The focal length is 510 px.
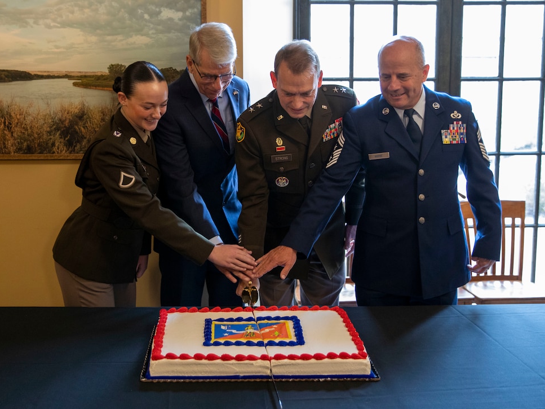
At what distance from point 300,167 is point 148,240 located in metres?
0.77

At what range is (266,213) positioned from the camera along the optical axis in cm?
204

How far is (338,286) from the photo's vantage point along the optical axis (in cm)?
211

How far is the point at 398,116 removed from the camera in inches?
74.1

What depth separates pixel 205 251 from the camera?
6.06ft

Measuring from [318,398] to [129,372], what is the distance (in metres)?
0.48

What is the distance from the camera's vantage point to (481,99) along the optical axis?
135 inches

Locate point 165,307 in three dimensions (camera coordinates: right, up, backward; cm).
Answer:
(-36, -35, -173)

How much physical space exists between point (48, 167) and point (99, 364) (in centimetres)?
181

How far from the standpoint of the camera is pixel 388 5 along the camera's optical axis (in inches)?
130

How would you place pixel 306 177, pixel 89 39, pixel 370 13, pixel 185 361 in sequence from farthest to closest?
pixel 370 13
pixel 89 39
pixel 306 177
pixel 185 361

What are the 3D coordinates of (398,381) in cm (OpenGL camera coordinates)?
(30, -43, -124)

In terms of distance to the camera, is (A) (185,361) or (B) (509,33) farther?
(B) (509,33)

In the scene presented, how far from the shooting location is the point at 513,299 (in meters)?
2.81

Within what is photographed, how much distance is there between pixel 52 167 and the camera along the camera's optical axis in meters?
2.84

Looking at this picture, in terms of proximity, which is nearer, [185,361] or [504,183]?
[185,361]

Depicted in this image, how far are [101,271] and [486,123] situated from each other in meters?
2.69

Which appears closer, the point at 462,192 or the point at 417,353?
the point at 417,353

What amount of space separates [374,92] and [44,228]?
2215 mm

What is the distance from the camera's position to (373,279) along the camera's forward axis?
1912 millimetres

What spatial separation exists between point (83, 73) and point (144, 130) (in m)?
0.96

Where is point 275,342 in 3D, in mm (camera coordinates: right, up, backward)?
(7, -369, -1374)

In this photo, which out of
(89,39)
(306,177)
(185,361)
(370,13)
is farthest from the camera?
(370,13)
